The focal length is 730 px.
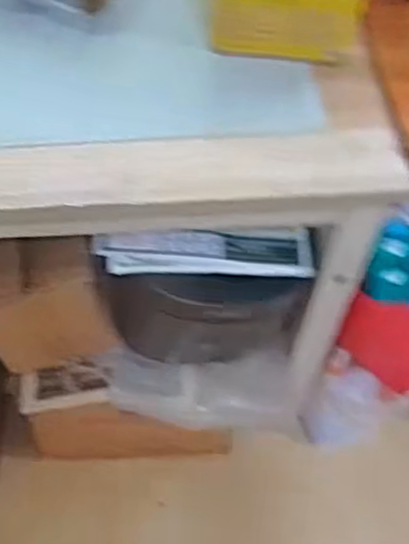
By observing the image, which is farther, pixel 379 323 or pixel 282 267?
pixel 379 323

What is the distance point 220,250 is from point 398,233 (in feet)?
0.798

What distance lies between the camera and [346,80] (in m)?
0.877

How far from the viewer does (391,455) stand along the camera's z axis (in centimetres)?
129.4

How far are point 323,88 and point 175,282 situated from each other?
0.316 meters

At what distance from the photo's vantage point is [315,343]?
3.806 ft

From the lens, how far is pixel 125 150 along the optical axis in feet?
2.595

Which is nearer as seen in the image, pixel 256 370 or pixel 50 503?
pixel 256 370

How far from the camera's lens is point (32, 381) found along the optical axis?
43.87 inches

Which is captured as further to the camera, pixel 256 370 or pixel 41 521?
pixel 41 521

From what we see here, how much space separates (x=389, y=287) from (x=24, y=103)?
56.2 cm

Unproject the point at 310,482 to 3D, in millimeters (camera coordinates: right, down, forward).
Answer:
(180, 363, 1302)

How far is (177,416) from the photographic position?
1083 mm

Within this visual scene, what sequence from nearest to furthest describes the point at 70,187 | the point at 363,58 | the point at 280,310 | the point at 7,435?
1. the point at 70,187
2. the point at 363,58
3. the point at 280,310
4. the point at 7,435

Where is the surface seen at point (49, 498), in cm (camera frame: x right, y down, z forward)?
(-28.1, 40.7, 131.3)

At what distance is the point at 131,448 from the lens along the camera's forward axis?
132.5cm

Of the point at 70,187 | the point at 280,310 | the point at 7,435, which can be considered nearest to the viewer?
the point at 70,187

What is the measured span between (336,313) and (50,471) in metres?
0.608

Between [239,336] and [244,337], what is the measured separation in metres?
0.011

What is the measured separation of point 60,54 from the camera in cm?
95.9

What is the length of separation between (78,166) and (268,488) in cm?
75.4

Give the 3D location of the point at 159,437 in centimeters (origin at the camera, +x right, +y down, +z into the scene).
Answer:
(-8.4, 29.9, 132.9)

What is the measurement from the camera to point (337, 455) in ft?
4.255
